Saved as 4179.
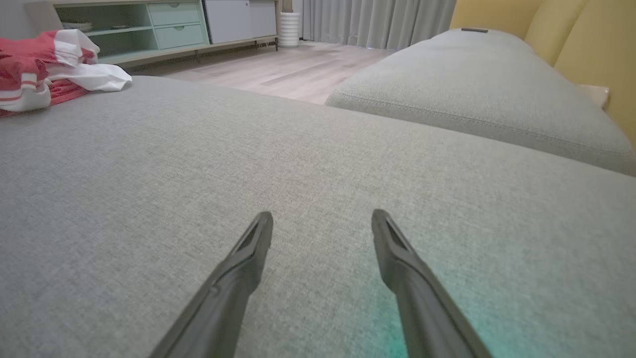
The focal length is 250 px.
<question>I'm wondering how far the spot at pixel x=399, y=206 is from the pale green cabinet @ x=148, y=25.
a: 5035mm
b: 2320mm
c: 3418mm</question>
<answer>b</answer>
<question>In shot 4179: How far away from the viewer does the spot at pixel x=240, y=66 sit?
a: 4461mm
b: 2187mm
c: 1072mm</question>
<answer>b</answer>
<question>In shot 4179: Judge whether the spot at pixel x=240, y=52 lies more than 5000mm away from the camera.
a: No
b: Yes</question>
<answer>a</answer>
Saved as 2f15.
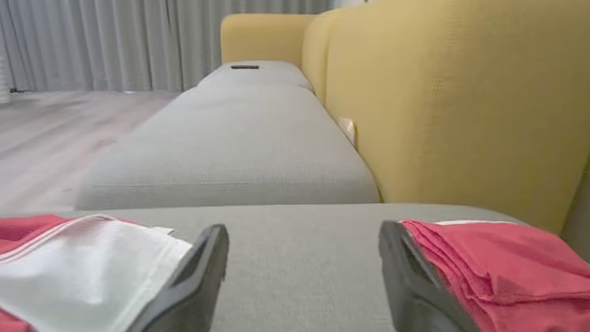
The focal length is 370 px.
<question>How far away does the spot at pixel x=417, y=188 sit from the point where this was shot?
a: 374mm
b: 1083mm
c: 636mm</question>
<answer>c</answer>
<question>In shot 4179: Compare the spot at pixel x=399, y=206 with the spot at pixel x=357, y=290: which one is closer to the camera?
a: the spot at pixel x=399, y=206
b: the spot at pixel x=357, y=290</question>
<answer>b</answer>
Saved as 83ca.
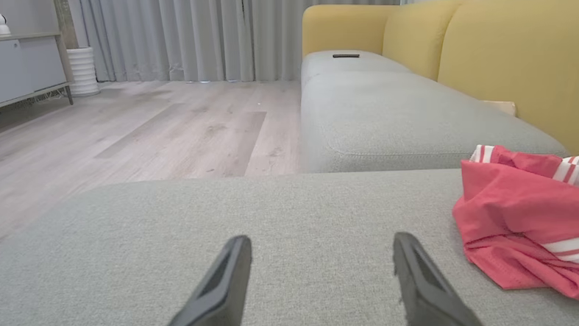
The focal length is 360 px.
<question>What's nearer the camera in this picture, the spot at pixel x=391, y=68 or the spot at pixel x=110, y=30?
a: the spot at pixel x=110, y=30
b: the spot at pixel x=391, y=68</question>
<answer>b</answer>
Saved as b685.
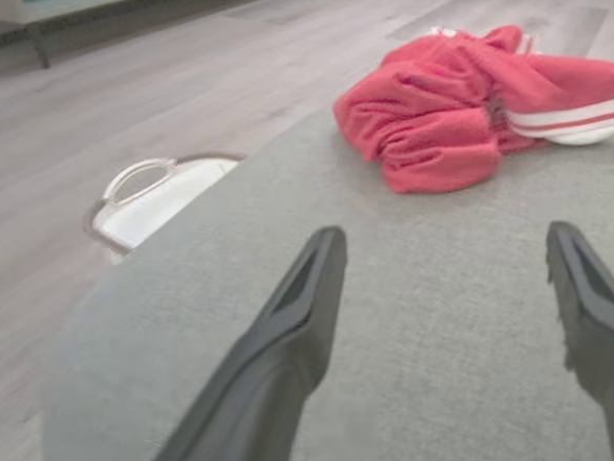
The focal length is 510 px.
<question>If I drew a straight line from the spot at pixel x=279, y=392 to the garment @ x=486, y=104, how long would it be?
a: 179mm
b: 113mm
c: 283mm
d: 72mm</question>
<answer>c</answer>
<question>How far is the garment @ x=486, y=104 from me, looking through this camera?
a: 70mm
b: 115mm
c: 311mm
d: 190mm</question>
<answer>c</answer>
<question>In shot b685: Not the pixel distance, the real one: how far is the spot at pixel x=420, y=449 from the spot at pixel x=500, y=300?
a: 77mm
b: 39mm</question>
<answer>a</answer>
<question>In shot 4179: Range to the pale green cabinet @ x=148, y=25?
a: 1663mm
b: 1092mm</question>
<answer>a</answer>
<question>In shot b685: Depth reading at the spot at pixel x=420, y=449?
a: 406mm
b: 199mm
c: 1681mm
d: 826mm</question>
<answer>b</answer>
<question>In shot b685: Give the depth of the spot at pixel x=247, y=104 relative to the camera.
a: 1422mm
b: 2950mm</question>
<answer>a</answer>
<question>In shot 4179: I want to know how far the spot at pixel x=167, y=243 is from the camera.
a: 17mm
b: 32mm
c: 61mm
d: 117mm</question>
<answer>d</answer>
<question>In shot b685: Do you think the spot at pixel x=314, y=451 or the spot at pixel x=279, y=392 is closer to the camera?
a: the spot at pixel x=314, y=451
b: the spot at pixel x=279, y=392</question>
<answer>b</answer>
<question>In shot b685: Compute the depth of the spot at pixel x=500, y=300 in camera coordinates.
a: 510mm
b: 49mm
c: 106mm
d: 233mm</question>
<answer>d</answer>
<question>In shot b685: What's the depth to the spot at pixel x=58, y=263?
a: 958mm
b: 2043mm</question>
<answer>a</answer>
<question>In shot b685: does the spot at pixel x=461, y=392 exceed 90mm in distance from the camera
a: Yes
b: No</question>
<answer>a</answer>
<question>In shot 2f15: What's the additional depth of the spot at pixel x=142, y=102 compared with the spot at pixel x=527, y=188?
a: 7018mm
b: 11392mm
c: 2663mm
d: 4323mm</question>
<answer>c</answer>
